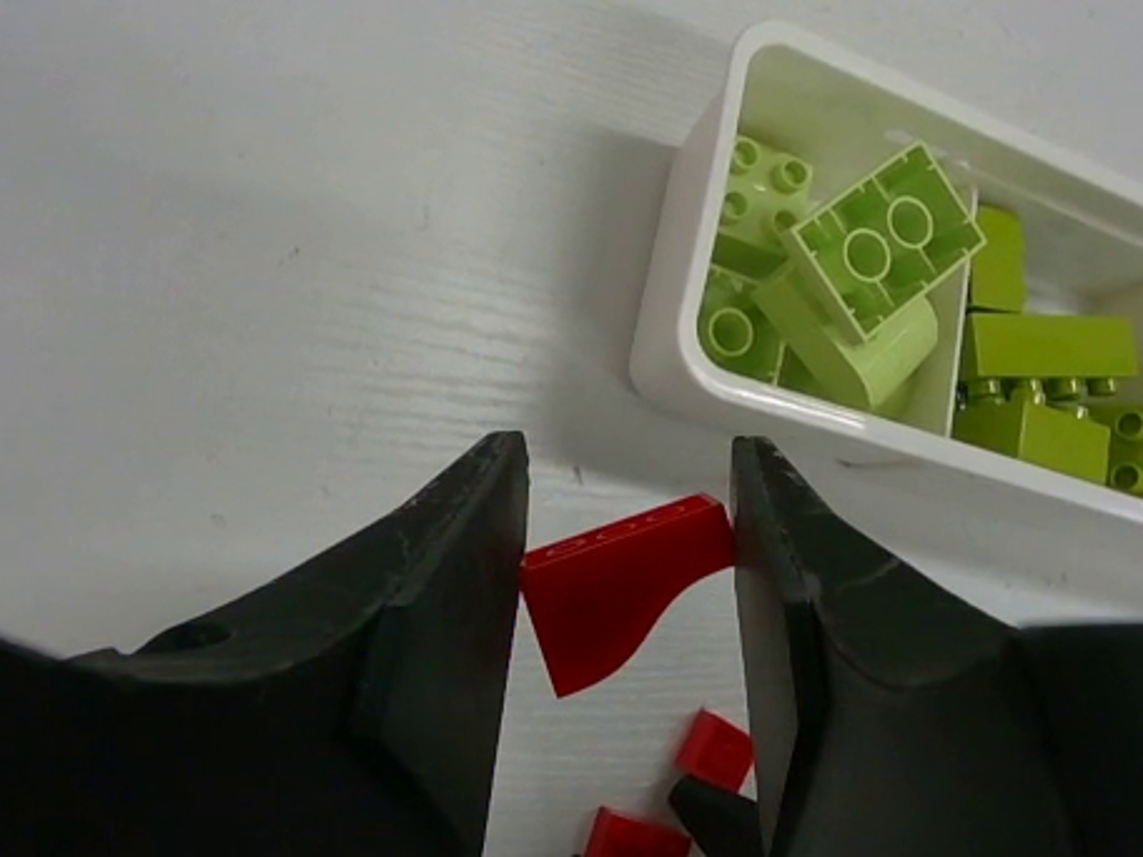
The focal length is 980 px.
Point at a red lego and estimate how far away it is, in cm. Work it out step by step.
Position in the image: (718, 750)
Edges: (704, 779), (731, 726)
Size in the image = √((731 - 704)² + (779 - 726)²) = 59 px
Real size ≈ 1.5 cm
Depth = focal length × real size / size in the image = 980 × 1.5 / 59 = 24.9 cm
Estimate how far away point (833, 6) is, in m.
0.332
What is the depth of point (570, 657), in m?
0.146
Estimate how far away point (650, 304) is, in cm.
26.1
